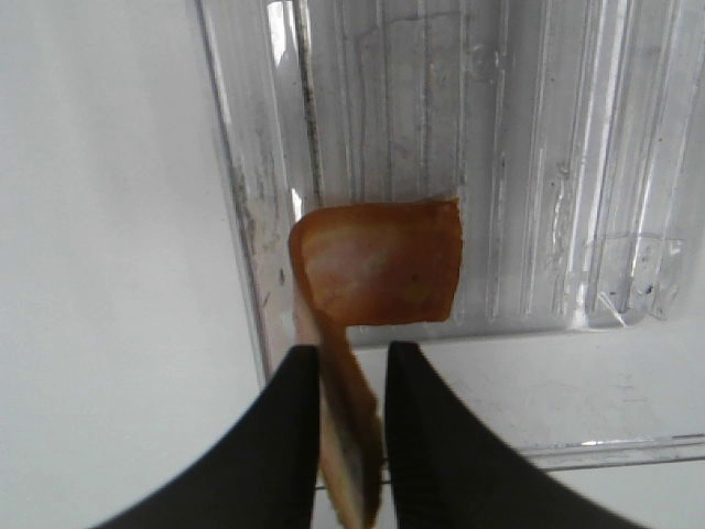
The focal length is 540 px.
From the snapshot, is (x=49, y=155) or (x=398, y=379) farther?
(x=49, y=155)

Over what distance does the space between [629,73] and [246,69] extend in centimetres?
10.7

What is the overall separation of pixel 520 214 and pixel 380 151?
0.049 meters

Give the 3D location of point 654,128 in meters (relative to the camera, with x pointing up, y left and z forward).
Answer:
(0.033, -0.089, 0.161)

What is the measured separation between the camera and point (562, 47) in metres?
0.150

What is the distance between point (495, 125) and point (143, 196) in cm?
10.7

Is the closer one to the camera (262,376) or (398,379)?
(398,379)

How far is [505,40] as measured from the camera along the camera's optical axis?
14.9 centimetres

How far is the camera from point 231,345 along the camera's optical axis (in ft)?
0.623

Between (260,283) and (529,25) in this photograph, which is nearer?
(529,25)

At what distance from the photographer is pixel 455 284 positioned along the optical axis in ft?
0.576

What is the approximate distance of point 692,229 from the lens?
6.94 inches

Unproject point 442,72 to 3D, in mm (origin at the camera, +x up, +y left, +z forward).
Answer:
(47, -26, 152)

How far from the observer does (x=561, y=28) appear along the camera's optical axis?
0.148 metres

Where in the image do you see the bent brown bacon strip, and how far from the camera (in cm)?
(380,266), 17.0 cm

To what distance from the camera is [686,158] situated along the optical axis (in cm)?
16.3

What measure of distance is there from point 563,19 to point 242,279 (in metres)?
0.121

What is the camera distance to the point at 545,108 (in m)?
0.158

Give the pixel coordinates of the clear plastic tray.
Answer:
(551, 165)
